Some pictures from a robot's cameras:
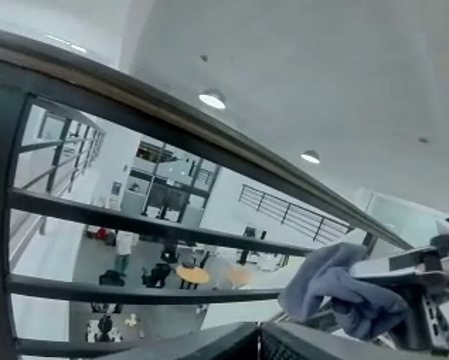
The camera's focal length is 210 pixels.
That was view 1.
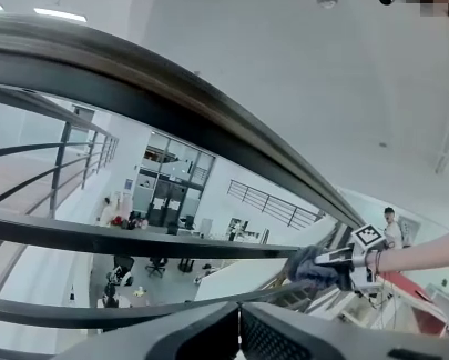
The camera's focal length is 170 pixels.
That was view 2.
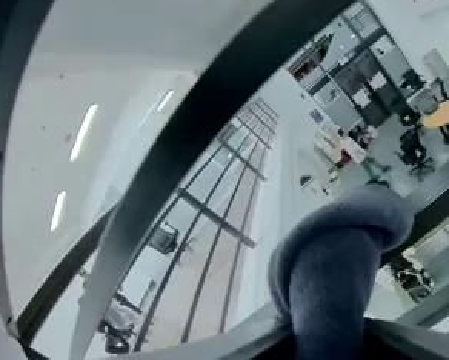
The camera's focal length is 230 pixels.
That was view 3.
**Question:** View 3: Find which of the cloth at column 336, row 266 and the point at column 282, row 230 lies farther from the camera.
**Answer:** point at column 282, row 230

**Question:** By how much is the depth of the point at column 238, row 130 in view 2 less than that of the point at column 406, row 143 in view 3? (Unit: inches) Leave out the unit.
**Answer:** 147.0

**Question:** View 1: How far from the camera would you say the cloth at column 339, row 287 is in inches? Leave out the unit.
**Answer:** 8.2

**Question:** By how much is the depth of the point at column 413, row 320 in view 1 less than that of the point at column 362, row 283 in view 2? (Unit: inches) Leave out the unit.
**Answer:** 4.7

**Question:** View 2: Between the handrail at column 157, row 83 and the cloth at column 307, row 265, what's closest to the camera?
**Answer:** handrail

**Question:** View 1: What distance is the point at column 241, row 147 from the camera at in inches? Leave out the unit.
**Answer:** 22.0

